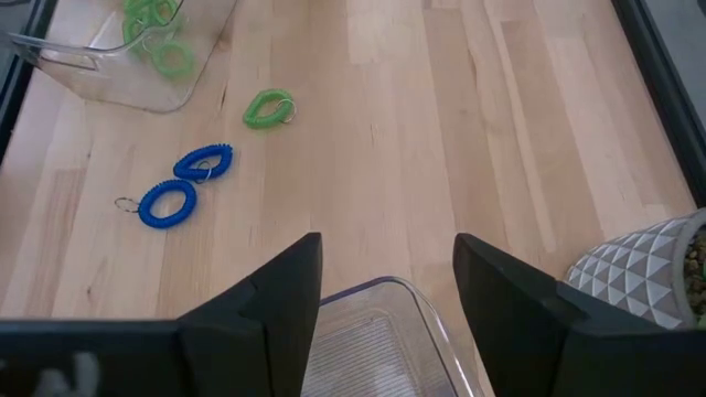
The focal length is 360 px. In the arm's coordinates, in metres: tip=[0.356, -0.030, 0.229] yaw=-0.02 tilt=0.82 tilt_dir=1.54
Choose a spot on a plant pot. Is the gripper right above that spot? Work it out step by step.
Plant pot: pixel (645, 265)
Going straight down, the gripper lands at: (362, 335)
Gap right in the picture ≈ 0.181 m
Gap up in the picture ≈ 0.033 m
Picture right, in the arm's axes = (cos(yaw), sin(yaw)) = (cos(-0.02), sin(-0.02)) = (1.000, -0.020)
Picture up, in the arm's axes = (-sin(yaw), cos(yaw)) = (0.020, 1.000)
Move = gap right · picture right + gap up · picture up = 0.181 · (1.000, -0.020) + 0.033 · (0.020, 1.000) = (0.182, 0.029) m
Target = tip + move = (0.356, -0.030) + (0.182, 0.029) = (0.538, -0.001) m
Length of the move = √(0.182² + 0.029²) = 0.184 m
Lined up (within 0.02 m)? 0.184 ≥ 0.02, so no
